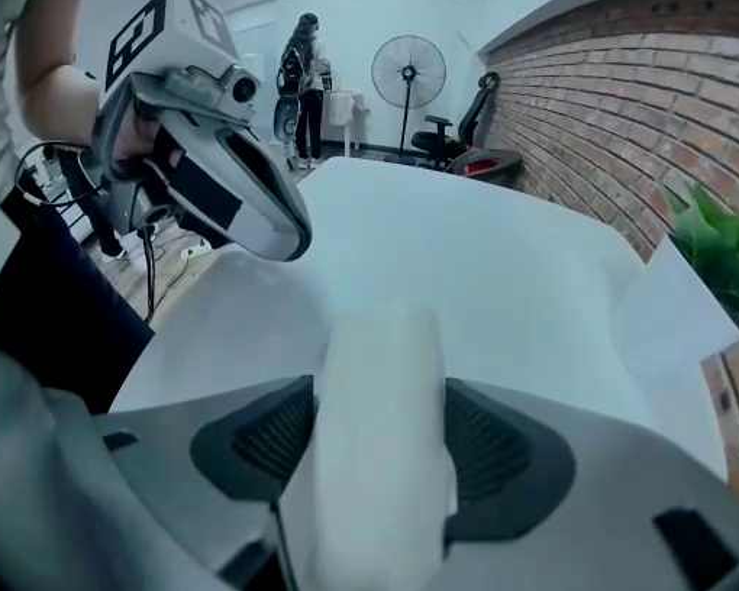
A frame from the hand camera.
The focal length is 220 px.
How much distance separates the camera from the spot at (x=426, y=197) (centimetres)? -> 27
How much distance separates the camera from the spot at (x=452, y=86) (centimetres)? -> 174
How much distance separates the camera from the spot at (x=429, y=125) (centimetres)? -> 215
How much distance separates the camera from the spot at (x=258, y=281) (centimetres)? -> 16
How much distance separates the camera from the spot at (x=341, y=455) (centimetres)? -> 9
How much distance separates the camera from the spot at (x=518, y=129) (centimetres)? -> 93
